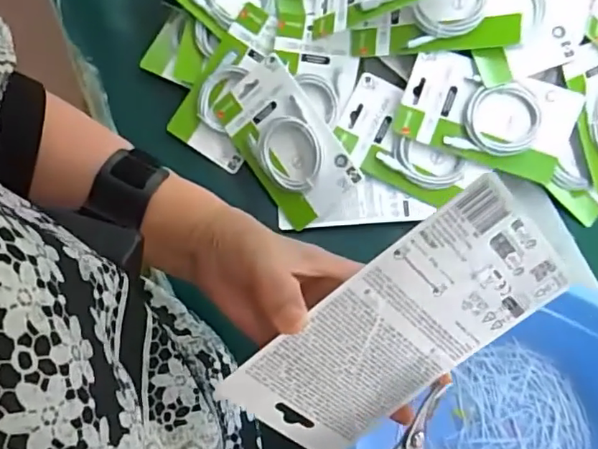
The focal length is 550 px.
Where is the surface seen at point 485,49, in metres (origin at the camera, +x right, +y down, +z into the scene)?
(0.200, -0.187, 0.592)

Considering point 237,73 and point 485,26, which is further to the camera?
point 237,73

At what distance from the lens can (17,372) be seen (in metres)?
0.18

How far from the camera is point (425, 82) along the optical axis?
2.016ft

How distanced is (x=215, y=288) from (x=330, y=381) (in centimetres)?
9.7

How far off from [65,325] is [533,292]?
0.23m

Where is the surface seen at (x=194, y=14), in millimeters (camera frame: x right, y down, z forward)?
(-127, -256, 681)

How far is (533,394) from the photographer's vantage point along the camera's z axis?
0.58m

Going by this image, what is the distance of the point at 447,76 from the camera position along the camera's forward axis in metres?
0.61

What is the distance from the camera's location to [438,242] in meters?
0.27

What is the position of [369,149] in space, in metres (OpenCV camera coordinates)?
(0.081, -0.086, 0.638)

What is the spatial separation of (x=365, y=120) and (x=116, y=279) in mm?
423

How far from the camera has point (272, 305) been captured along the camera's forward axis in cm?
28.1

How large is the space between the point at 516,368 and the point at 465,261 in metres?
0.37

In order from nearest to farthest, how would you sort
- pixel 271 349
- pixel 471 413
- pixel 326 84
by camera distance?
pixel 271 349 < pixel 471 413 < pixel 326 84

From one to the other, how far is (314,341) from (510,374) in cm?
37.9

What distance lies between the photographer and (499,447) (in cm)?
57.0

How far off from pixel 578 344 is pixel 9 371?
1.862ft

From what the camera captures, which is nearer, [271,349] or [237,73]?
[271,349]

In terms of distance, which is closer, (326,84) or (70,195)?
(70,195)

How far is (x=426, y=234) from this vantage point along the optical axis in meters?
0.27

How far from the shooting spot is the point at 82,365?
0.21 m

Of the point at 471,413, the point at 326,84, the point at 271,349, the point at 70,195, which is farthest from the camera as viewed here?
the point at 326,84
